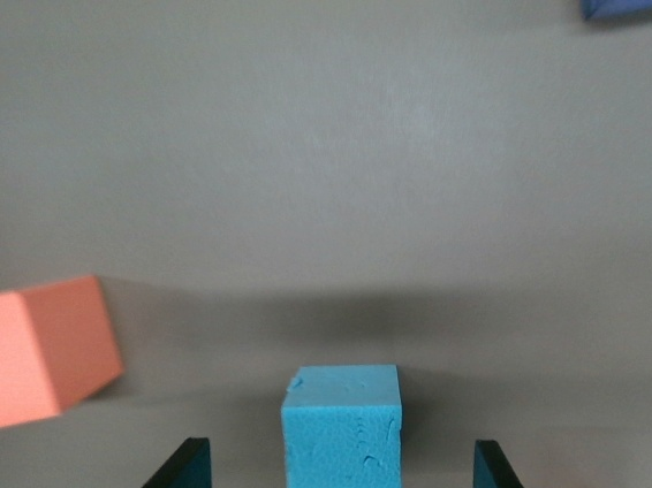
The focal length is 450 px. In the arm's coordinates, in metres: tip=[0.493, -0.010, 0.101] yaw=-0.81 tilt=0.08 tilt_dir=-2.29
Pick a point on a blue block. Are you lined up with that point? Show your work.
Blue block: at (341, 411)
Going straight down, the gripper lands at: (353, 352)
Gap right in the image: about -0.003 m
Gap up in the image: about -0.009 m
Image right, in the arm's axes = (cos(yaw), sin(yaw)) = (cos(-0.81), sin(-0.81)) = (0.689, -0.724)
Image up, in the arm's axes = (-sin(yaw), cos(yaw)) = (0.724, 0.689)
Move = gap right * image right + gap up * image up = -0.003 * (0.689, -0.724) + (-0.009) * (0.724, 0.689) = (-0.009, -0.004) m
Goal = tip + move = (0.493, -0.010) + (-0.009, -0.004) = (0.484, -0.014) m
Length of the move = sqrt((-0.009)^2 + (-0.004)^2) = 0.010 m
Lined up (within 0.02 m)? 0.010 < 0.02, so yes
